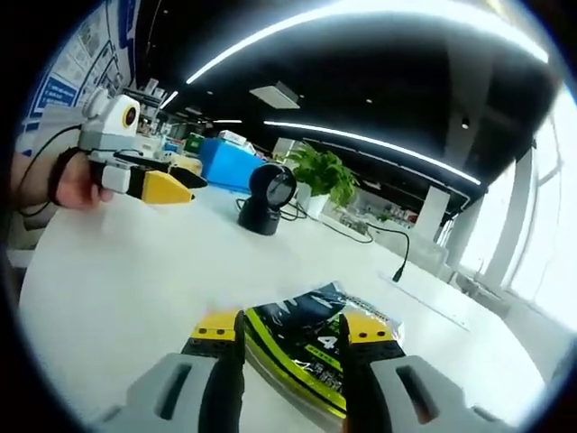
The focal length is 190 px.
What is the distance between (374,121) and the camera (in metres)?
3.115

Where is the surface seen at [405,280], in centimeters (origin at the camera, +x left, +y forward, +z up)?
(-30.0, 46.7, -16.4)

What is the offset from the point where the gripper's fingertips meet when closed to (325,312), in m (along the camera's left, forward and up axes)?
(-0.013, 0.037, -0.028)

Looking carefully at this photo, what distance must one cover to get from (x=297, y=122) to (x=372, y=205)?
315.4 cm

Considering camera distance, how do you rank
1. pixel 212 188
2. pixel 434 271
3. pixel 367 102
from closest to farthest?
1. pixel 212 188
2. pixel 434 271
3. pixel 367 102

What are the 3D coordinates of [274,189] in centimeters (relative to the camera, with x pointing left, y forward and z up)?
(4.5, 34.1, 6.0)

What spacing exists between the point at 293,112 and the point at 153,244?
4836 millimetres

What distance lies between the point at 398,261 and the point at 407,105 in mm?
2740

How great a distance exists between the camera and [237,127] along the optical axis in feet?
17.769

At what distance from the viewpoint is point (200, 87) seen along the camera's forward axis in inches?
153.69

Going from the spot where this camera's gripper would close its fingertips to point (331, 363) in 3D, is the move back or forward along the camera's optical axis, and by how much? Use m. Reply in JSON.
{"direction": "back", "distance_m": 0.025}

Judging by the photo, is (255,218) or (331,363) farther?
(255,218)

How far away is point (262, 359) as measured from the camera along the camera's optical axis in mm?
100

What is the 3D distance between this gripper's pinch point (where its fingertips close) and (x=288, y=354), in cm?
4.3

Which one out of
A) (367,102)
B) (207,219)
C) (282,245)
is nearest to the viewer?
(207,219)

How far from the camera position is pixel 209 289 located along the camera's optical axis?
0.509 feet

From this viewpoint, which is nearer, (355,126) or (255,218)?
(255,218)

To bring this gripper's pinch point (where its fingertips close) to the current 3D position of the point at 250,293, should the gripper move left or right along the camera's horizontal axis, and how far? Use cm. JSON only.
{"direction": "left", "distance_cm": 6.0}

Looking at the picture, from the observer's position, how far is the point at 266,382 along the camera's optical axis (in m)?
0.088

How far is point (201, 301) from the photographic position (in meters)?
0.135

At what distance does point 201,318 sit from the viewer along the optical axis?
118 mm

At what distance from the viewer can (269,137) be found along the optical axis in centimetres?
528.3

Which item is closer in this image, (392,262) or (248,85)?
(392,262)

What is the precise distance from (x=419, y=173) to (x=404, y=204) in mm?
1124

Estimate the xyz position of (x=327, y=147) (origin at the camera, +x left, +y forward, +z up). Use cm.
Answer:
(-79.6, 506.1, 212.6)

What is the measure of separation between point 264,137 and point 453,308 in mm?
5876

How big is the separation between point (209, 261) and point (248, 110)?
584.5 cm
